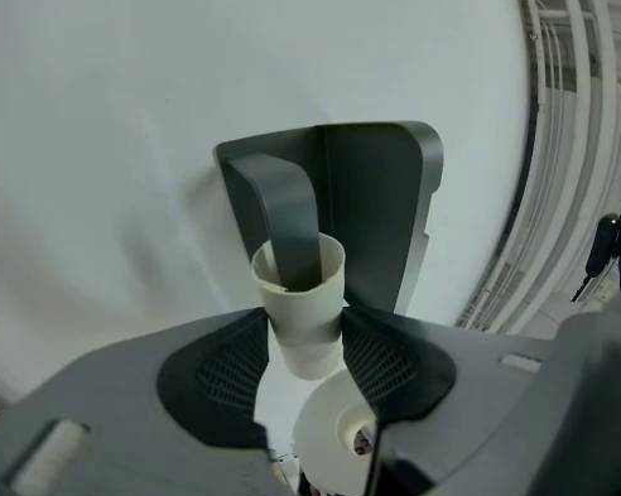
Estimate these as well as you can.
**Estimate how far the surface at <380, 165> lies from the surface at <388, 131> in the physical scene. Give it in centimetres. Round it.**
The distance is about 2 cm.

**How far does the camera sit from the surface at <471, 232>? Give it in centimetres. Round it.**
Roughly 52 cm from the viewpoint.

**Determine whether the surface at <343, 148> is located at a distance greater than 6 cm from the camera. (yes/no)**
yes

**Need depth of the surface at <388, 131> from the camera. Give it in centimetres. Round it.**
9 cm, roughly.

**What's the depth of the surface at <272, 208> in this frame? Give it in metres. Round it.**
Around 0.08 m.

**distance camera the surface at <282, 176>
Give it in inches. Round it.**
Somewhere near 3 in.

